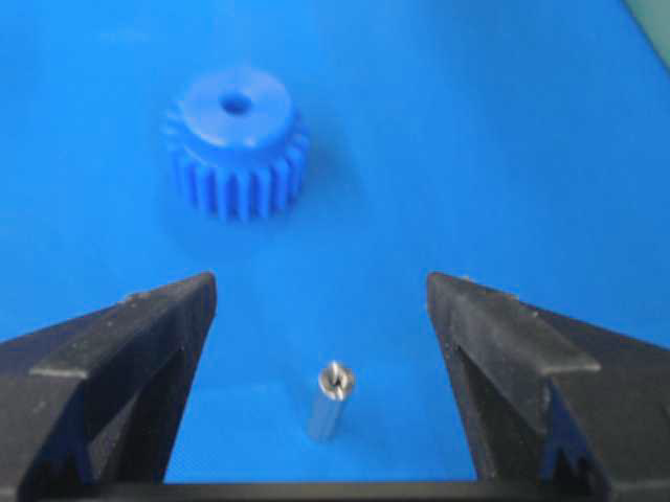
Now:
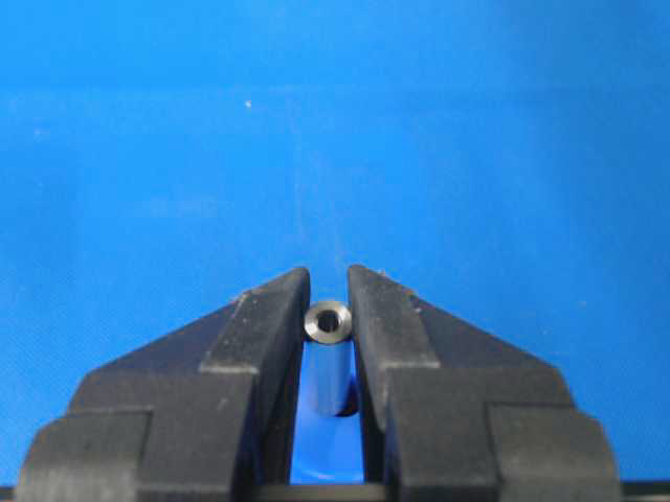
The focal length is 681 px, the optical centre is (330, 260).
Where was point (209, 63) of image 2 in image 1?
out of view
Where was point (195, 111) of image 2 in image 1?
out of view
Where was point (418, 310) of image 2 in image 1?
on the gripper
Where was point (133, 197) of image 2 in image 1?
[85, 32]
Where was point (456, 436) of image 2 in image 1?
on the gripper
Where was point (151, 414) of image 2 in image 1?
on the gripper
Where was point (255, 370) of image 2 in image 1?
on the gripper
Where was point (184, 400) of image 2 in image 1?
on the gripper
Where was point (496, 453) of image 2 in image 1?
on the gripper
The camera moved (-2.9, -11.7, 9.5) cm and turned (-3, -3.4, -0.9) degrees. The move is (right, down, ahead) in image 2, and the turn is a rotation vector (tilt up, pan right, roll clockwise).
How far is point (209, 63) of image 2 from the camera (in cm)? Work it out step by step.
Same point in image 1: out of view, so can't triangulate
Depth ~ 29.5 cm
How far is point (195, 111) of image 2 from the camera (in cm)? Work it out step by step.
Same point in image 1: out of view, so can't triangulate
Depth ~ 28.3 cm
